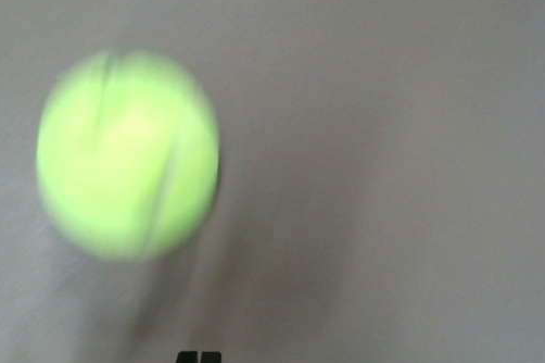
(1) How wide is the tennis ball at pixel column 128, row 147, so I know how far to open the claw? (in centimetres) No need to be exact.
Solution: 8 centimetres
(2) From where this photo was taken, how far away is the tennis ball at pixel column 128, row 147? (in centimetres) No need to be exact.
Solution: 17 centimetres
